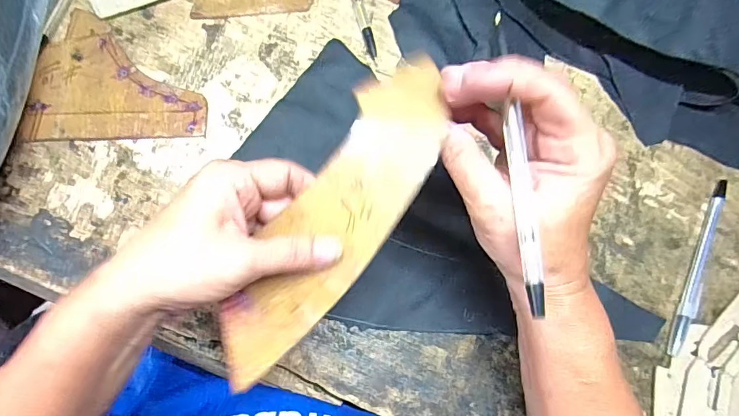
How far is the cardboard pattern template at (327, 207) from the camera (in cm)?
23.7
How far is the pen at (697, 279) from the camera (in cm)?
33.9
